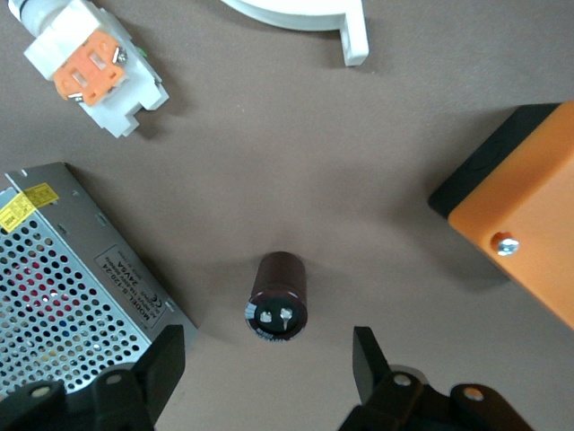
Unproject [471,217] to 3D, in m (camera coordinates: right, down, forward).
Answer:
(0.076, -0.001, 0.146)

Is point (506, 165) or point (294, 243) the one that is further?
point (294, 243)

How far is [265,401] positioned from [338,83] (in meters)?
0.20

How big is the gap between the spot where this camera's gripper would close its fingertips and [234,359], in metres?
0.07

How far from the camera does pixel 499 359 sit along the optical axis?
218 mm

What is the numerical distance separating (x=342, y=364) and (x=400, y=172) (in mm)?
126

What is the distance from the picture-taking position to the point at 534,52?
168 millimetres

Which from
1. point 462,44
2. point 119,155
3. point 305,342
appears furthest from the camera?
point 305,342

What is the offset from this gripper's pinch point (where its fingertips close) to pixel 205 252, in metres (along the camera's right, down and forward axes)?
(-0.039, -0.043, 0.040)

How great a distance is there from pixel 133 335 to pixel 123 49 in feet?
0.45

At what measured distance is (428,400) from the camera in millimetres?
105

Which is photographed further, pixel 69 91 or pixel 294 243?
pixel 294 243

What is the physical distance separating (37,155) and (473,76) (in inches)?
9.29

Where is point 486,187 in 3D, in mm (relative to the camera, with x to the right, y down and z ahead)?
(86, -14, 152)

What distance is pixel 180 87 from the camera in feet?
0.58

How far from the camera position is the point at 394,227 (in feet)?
0.64

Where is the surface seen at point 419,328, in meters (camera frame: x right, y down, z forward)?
(0.080, 0.067, 0.213)

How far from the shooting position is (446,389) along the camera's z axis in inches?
8.89

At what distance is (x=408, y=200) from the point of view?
191 millimetres

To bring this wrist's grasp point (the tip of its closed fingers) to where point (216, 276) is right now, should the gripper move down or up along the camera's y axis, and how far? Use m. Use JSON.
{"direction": "up", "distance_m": 0.028}

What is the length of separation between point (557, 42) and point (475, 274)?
124 millimetres

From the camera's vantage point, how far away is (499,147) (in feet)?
0.54

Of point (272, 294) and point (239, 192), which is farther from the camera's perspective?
point (239, 192)

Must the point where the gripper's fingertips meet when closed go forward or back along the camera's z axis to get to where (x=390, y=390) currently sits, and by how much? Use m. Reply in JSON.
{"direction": "back", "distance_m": 0.060}

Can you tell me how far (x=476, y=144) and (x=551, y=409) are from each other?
0.607ft

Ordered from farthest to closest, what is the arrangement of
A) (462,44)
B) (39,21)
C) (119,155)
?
(119,155)
(462,44)
(39,21)

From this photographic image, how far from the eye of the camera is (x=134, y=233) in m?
0.20
